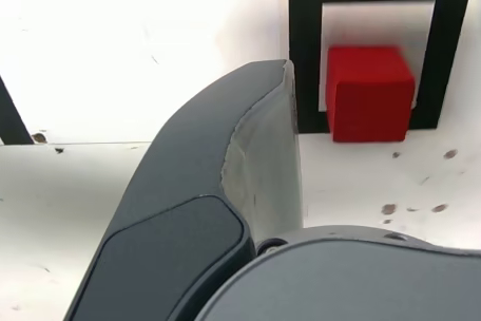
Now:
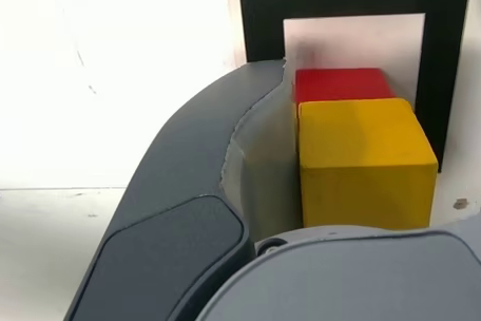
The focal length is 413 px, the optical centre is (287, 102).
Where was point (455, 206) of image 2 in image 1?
[445, 156]
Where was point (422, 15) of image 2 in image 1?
[433, 1]
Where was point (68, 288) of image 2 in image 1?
hidden
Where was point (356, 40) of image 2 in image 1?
[378, 22]
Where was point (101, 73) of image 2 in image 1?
[165, 45]
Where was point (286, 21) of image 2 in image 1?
[324, 5]
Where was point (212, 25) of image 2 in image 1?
[263, 8]
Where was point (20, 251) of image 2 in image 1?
[76, 197]
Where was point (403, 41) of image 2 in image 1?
[416, 22]
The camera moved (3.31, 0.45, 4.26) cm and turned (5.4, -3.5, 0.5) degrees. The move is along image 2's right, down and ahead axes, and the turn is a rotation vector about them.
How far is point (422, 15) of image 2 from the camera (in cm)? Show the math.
Same point in image 1: (433, 1)
Lens distortion: small
Without the rotation = (433, 1) rotated by (-5.4, 3.5, -0.5) degrees = (458, 38)
Disparity in x = 458 - 422 = 36 px
Pixels from centre = 458 - 287 = 171 px
Depth = (focal length · move right - pixels from centre · move ahead) / disparity = (413 · 3.31 - 171 · 4.26) / 36 = (1367.03 - 728.46) / 36 = 638.57 / 36 = 17.7 cm
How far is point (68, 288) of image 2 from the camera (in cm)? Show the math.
Same point in image 1: hidden, so can't triangulate
Depth by eye ≈ 27.2 cm
